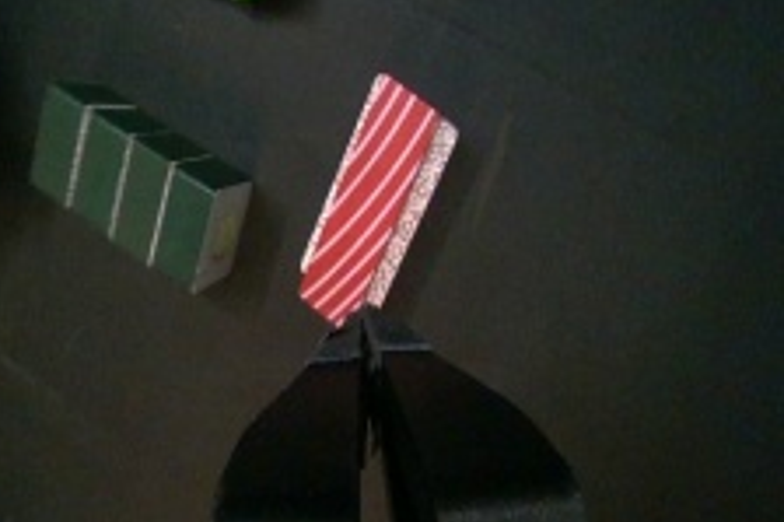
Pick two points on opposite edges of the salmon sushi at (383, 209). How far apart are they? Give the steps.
True size ≈ 3.6 cm
Edge pixels: (330, 186), (417, 225)
Size in the image = sqrt((417 - 330)^2 + (225 - 186)^2) = 95 px
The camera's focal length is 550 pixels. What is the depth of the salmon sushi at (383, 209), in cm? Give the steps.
Depth = focal length * true size / size in the image = 550 * 3.6 / 95 = 20.8 cm
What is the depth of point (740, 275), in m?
0.207
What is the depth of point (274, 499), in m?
0.073
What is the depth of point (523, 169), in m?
0.223
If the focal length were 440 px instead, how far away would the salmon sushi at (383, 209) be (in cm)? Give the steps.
Depth = focal length * true size / size in the image = 440 * 3.6 / 95 = 16.7 cm
